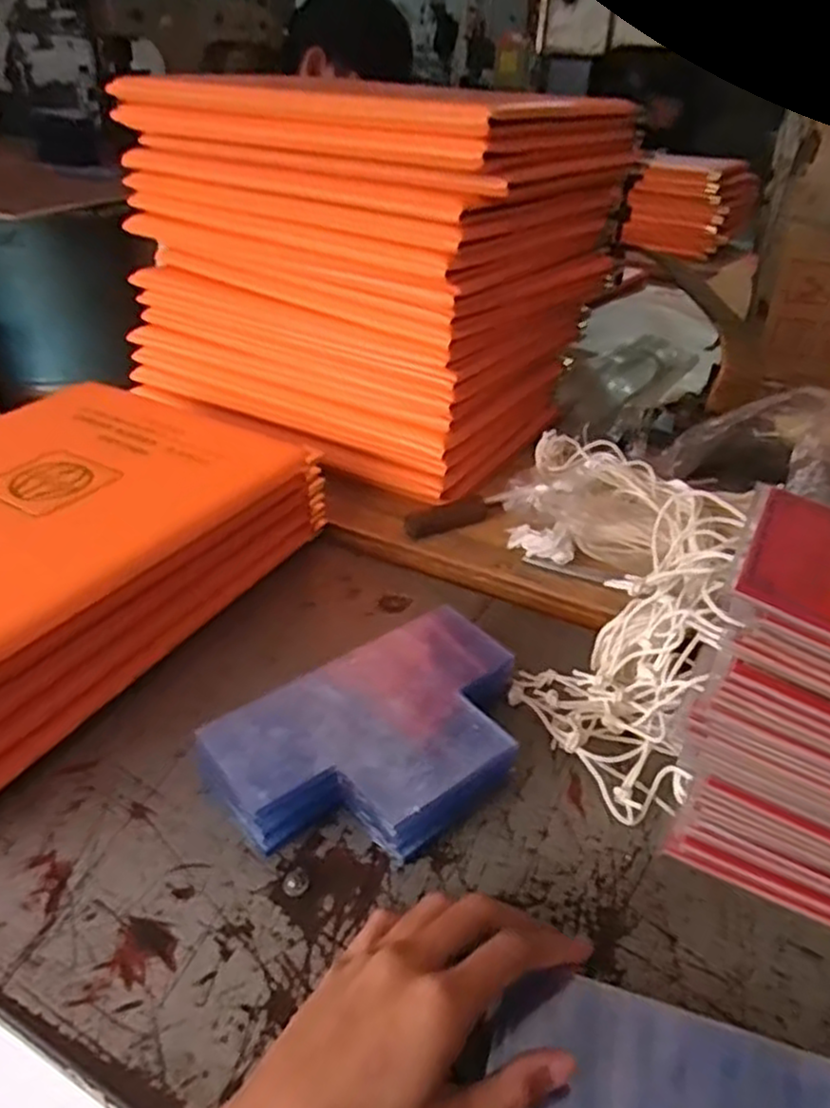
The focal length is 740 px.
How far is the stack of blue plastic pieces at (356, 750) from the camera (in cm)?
39.6
